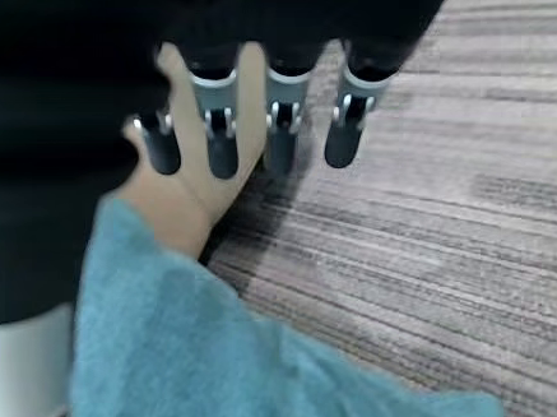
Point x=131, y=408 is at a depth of 15.1 cm.
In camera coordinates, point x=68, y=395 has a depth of 7.3 cm.
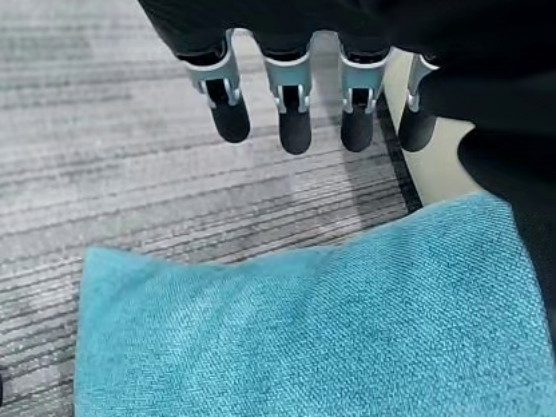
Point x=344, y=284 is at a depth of 18.5 cm.
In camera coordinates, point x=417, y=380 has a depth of 15.0 cm.
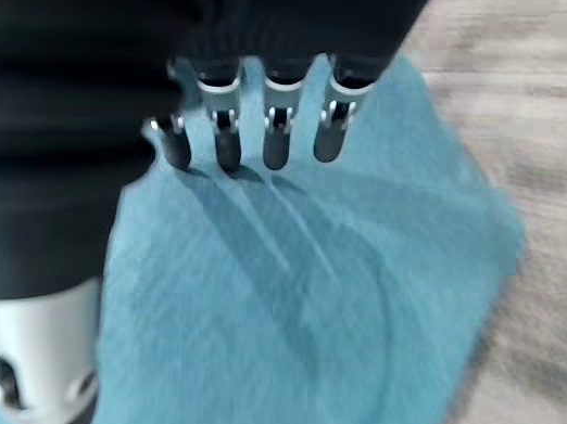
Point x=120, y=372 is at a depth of 15.0 cm.
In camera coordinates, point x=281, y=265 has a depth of 19.0 cm.
